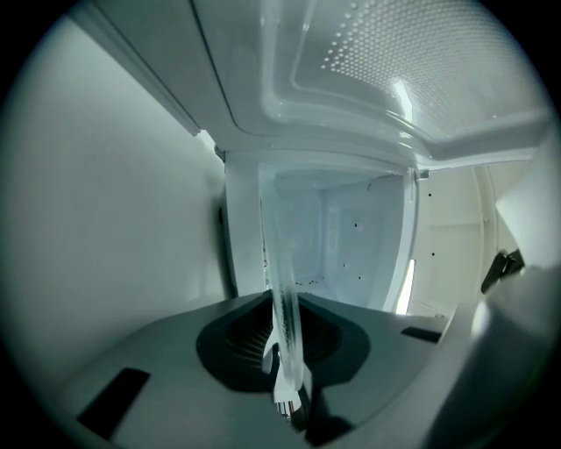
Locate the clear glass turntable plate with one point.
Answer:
(280, 264)

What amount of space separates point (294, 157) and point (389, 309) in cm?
26.4

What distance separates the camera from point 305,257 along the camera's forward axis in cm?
40.8

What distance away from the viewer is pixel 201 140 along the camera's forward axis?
92 mm

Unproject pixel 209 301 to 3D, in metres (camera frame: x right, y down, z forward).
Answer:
(-0.063, 0.067, 0.099)

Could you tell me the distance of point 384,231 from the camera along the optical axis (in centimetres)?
17.0

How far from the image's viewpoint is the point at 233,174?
103 mm

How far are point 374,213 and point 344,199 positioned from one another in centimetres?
10.1

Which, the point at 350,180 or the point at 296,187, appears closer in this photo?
the point at 350,180

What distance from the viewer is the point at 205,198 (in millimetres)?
109

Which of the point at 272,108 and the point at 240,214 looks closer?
the point at 272,108

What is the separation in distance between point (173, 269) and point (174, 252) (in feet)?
0.033

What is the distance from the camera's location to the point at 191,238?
0.085 metres

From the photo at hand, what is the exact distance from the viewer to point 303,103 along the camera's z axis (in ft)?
0.179

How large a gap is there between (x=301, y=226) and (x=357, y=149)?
306 millimetres

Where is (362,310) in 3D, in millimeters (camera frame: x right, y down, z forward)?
(47, 50, 62)

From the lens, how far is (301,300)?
0.273ft

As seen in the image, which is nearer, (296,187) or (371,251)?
(371,251)
